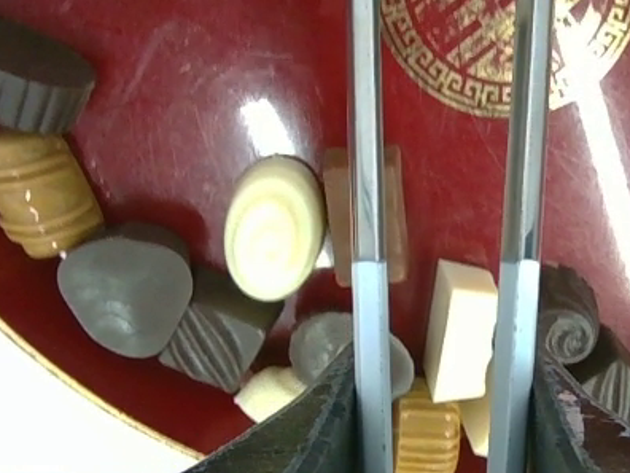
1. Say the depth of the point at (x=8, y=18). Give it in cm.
18.1
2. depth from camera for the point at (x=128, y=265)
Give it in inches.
7.1
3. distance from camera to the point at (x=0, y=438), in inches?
9.1
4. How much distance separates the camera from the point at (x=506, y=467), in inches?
4.0
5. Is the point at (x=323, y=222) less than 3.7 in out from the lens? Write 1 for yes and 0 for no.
0
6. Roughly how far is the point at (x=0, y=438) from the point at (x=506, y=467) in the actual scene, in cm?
18.0
